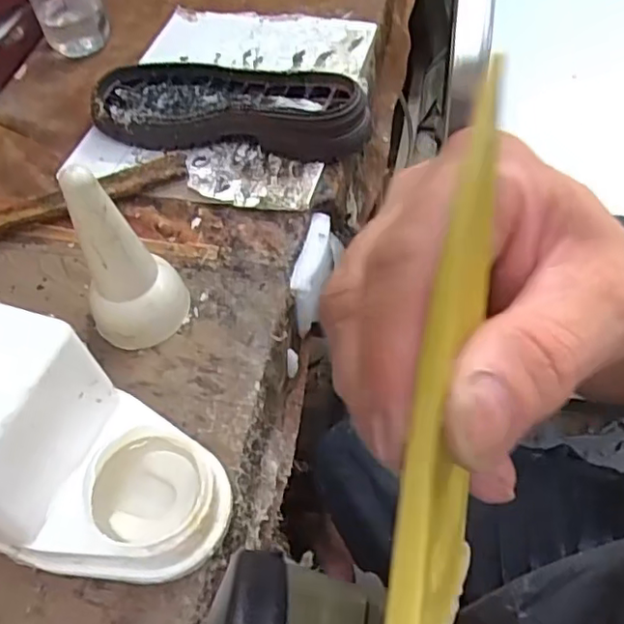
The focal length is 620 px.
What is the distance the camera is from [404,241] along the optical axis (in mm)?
126

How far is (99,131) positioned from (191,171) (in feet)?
0.376

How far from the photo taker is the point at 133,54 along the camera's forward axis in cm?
70.9

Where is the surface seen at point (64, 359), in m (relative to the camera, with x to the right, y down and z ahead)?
(-0.131, 0.025, 0.330)

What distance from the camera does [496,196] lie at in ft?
0.454

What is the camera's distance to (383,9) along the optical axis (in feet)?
2.351

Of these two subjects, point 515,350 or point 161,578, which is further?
point 161,578

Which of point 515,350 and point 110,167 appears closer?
point 515,350

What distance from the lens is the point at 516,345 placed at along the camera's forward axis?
125 mm

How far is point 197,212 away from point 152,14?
0.346m

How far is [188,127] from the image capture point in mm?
562

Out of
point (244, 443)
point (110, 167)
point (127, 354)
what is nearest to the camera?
point (244, 443)

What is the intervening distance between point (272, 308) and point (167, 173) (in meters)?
0.164

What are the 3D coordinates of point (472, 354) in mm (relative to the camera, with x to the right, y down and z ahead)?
(32, 9, 124)

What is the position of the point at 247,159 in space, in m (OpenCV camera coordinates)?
(-0.058, -0.137, 0.563)

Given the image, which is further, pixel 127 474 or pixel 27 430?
pixel 127 474

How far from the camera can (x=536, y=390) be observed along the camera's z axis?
0.125m

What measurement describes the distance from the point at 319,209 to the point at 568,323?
40.7cm

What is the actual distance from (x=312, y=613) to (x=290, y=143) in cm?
45.3

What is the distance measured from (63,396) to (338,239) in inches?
11.76

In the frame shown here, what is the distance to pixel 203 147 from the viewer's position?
57.6 centimetres

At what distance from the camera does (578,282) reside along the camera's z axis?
5.54 inches

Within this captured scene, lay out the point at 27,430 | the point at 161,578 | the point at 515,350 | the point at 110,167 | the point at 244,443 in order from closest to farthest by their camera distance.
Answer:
the point at 515,350, the point at 27,430, the point at 161,578, the point at 244,443, the point at 110,167
